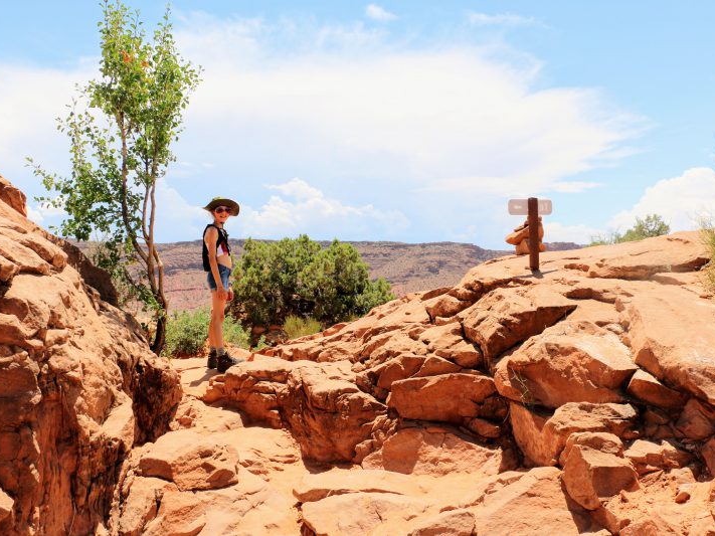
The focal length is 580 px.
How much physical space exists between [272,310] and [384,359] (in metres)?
9.49

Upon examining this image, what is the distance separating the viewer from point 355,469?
679 cm

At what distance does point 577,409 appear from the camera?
210 inches

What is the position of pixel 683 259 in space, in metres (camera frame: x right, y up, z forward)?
(4.44, 0.11, 7.86)

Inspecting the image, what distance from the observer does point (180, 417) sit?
7267 millimetres

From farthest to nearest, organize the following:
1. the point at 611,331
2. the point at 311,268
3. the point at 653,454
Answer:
the point at 311,268, the point at 611,331, the point at 653,454

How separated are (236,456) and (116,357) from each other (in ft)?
5.37

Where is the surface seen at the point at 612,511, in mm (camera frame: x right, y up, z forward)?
(1972, -1880, 4451)

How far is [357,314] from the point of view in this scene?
1641 centimetres

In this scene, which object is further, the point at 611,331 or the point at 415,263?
the point at 415,263

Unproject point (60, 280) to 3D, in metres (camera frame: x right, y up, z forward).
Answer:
(-2.82, -0.12, 5.48)

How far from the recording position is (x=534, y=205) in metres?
9.02

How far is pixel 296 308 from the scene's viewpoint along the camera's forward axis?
1681 cm

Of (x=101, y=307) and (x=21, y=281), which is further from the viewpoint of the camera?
(x=101, y=307)

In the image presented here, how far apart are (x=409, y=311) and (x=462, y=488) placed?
3.47m

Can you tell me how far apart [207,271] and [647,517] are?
6.55 metres

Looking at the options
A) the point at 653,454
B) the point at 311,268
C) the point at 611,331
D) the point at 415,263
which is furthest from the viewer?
the point at 415,263

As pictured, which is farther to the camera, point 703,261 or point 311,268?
point 311,268

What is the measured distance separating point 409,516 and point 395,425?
5.91 feet

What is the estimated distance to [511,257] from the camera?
33.0ft

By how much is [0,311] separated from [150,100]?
18.2 feet

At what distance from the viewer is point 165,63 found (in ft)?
29.8

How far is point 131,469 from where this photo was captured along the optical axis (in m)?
5.46
